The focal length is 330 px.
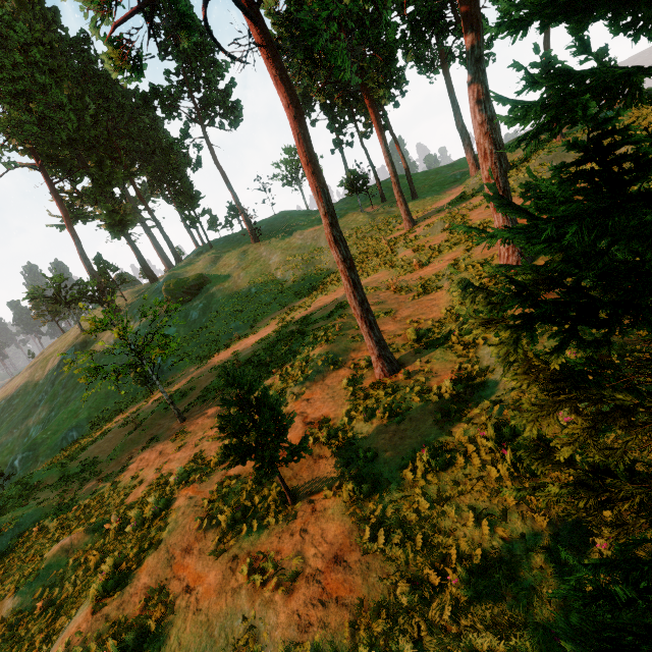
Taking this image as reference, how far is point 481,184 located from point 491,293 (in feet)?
111

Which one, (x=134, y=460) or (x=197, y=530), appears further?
(x=134, y=460)

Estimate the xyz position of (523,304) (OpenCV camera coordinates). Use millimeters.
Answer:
(1375, -153, 2273)

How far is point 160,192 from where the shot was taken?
63.2 m

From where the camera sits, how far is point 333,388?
39.1 ft

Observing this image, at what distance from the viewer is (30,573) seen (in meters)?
10.7

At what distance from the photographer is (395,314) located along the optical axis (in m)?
15.6

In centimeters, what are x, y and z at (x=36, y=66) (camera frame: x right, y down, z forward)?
(-3926, -3512, 4416)

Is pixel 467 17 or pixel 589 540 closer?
pixel 589 540

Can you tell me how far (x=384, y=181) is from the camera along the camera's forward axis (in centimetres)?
5653

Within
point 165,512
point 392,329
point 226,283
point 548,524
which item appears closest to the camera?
point 548,524

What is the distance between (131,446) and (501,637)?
67.5 ft

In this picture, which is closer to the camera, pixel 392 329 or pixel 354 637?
pixel 354 637

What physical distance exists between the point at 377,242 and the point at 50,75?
54.8 metres

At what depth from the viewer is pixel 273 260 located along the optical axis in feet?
133

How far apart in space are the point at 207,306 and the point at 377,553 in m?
36.8

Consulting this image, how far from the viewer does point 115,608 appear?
7.21 metres

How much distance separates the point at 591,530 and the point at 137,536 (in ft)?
35.9

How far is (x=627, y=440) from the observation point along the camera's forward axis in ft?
8.21

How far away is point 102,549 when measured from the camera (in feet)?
34.6

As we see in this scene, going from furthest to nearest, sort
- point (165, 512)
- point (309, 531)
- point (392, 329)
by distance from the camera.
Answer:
point (392, 329)
point (165, 512)
point (309, 531)

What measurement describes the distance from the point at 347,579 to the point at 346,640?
77 cm

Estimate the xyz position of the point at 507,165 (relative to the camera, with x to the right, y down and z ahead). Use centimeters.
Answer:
(1653, -1459, 2964)
